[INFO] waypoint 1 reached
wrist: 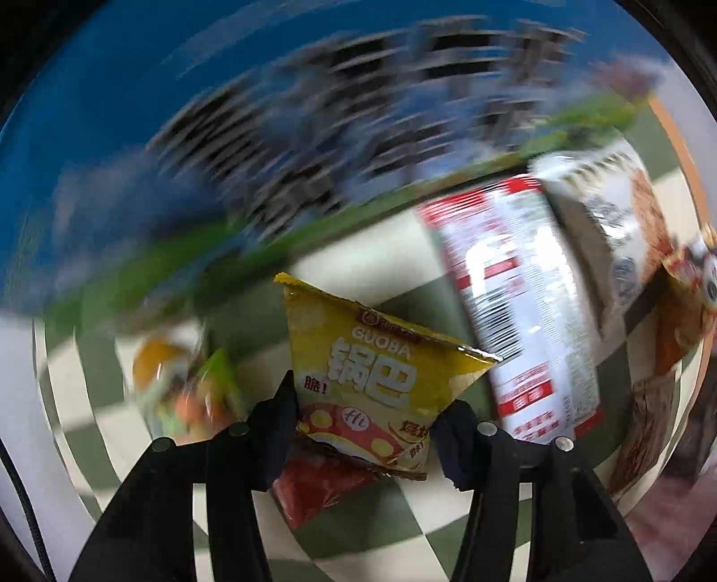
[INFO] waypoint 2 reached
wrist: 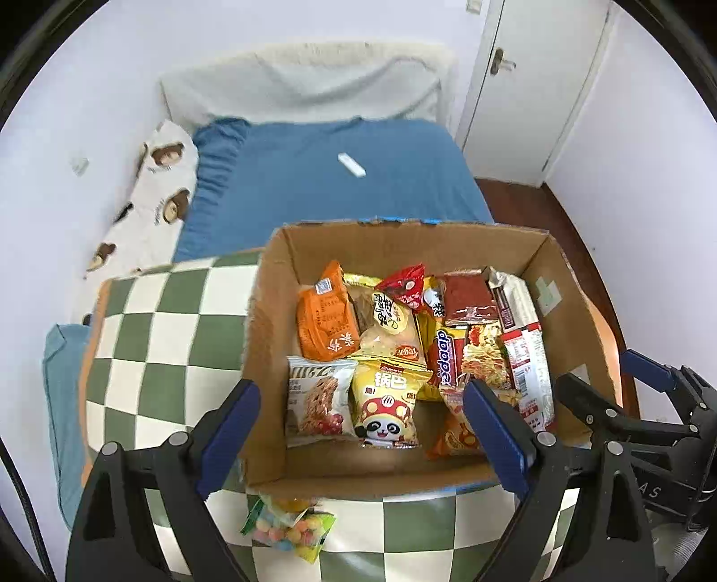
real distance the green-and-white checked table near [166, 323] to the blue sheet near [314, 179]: 79.1 centimeters
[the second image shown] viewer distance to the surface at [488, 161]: 155.2 centimeters
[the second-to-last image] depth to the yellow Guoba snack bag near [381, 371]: 9.8 centimeters
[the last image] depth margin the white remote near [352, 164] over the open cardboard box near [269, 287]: 71.7 centimeters
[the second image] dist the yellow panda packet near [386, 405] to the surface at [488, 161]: 190.4 centimeters
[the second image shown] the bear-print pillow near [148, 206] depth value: 77.4 centimeters
